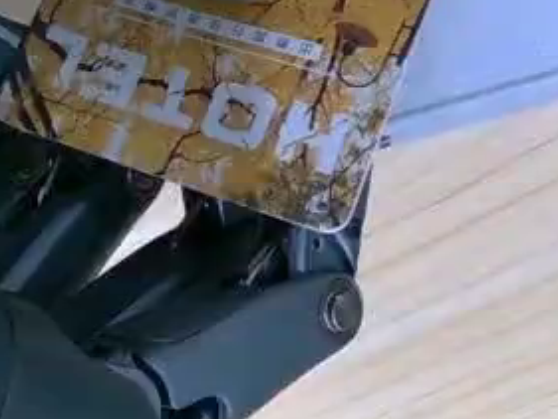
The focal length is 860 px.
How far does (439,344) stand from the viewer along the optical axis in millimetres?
196

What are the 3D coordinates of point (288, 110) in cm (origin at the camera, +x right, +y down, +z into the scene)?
(0.1, -1.4, 12.3)

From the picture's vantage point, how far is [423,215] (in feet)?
0.592

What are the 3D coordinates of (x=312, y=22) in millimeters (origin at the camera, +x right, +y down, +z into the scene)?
(5, -27, 122)

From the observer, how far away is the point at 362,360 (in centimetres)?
19.8

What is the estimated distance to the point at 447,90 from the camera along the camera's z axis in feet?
0.505

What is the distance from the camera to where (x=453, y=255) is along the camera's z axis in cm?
18.5

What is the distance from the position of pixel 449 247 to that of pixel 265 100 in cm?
7.6

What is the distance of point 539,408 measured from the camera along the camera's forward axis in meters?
0.204

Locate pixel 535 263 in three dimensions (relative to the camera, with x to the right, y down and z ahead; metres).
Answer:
(0.055, 0.011, 0.186)

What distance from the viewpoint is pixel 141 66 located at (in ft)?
0.408

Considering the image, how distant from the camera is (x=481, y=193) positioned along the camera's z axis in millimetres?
178

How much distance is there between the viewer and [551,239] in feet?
0.602

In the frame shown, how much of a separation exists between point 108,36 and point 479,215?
0.299 feet

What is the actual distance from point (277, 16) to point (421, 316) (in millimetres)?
92
